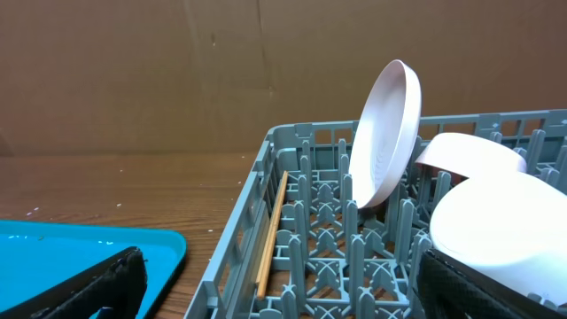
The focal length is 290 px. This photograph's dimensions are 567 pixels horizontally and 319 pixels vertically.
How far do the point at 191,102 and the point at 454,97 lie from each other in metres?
0.537

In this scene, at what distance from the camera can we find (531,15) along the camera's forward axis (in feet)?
1.543

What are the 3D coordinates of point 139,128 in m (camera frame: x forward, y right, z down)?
(0.695, -0.343, -0.071)

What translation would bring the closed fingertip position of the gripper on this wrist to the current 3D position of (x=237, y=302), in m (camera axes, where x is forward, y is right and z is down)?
(0.142, -0.035, 0.085)

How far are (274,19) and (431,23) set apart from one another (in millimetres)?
278

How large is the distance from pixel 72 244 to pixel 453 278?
49.2 centimetres

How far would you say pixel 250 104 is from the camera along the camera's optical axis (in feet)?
2.022

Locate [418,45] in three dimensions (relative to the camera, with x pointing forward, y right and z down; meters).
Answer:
(0.516, 0.249, -0.203)

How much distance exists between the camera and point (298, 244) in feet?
0.794

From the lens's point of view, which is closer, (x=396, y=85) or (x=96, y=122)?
(x=396, y=85)

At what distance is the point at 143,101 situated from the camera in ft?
2.163

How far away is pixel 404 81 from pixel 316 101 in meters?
0.280

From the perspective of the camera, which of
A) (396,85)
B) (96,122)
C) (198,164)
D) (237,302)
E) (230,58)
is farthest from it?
(96,122)

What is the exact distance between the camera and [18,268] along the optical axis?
1.233ft

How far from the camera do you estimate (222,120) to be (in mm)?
643

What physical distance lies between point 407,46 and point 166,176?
0.528 m

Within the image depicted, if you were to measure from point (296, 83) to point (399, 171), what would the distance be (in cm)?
35.5

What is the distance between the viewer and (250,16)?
540 mm

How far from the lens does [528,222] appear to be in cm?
20.4

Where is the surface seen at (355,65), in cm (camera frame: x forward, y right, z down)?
(54.8, 14.3, -17.8)

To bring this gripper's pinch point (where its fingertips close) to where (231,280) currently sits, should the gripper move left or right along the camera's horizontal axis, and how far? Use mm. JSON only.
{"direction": "left", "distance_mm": 41}

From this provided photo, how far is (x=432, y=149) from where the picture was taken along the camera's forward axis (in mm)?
344

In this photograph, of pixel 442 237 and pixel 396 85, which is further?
pixel 396 85

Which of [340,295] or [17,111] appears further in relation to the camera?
[17,111]

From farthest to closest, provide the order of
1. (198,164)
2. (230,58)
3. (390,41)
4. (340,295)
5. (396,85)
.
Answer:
(198,164)
(230,58)
(390,41)
(396,85)
(340,295)

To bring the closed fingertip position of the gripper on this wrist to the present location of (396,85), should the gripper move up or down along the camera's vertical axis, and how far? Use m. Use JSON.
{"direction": "up", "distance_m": 0.126}

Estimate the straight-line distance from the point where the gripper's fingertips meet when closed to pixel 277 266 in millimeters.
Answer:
251
